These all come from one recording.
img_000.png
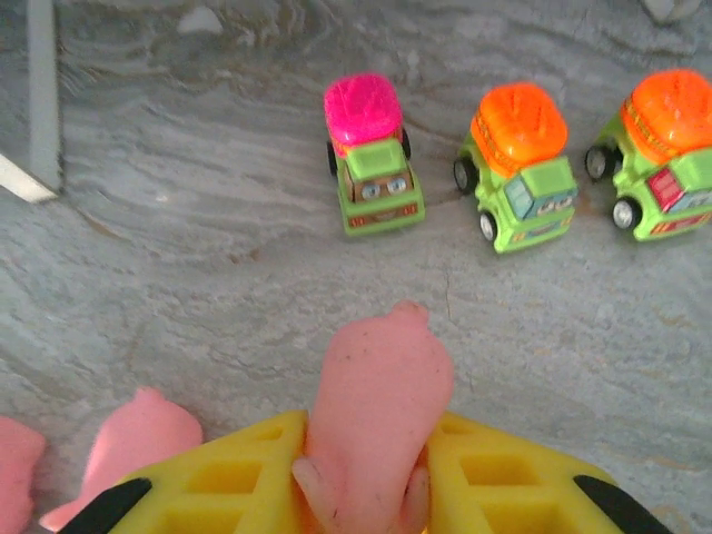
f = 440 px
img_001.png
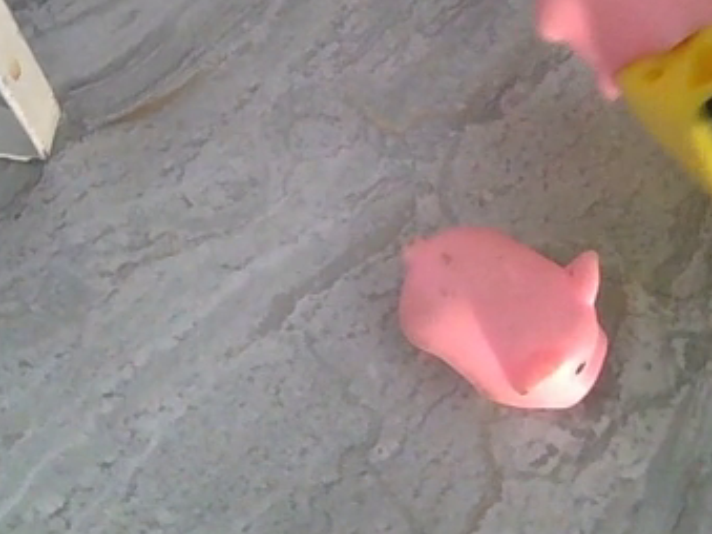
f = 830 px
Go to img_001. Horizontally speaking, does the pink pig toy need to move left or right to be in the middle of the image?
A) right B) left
B) left

